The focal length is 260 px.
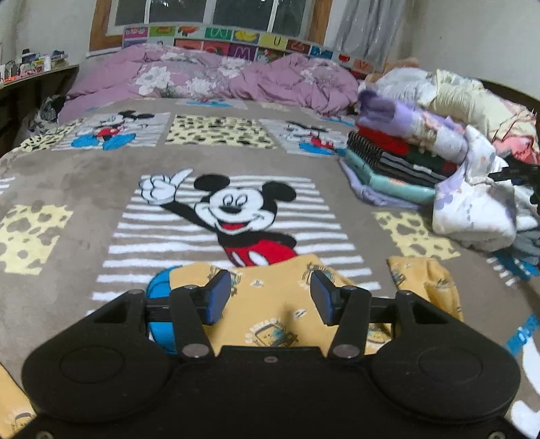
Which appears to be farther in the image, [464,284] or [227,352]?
[464,284]

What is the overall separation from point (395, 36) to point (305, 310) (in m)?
2.020

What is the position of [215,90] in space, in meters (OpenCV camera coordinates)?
(-0.255, -0.598, 1.058)

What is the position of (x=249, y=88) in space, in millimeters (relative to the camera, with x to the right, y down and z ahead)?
(-102, -636, 1120)

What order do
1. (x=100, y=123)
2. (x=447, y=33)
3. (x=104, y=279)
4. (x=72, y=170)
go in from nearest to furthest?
(x=104, y=279), (x=72, y=170), (x=100, y=123), (x=447, y=33)

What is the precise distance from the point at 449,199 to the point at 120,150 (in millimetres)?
647

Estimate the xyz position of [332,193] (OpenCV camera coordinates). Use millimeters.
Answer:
(108, -45, 432)

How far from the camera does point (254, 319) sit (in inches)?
7.92

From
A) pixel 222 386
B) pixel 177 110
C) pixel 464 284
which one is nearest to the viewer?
pixel 222 386

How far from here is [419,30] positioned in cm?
127.2

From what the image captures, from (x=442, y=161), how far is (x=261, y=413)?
0.508 metres

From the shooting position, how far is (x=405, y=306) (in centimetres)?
7.8

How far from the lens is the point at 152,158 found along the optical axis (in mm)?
442

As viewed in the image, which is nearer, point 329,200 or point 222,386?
point 222,386

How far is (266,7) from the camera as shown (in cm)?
114.6

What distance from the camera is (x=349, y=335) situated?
67 mm

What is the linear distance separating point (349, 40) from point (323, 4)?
319mm

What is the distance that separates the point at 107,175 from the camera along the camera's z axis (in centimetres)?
36.0

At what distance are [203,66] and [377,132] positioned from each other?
108.6 centimetres

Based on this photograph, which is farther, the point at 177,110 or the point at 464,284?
the point at 177,110

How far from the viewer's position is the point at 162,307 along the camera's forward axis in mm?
86

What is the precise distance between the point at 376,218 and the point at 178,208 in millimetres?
304

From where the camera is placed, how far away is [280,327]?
198mm
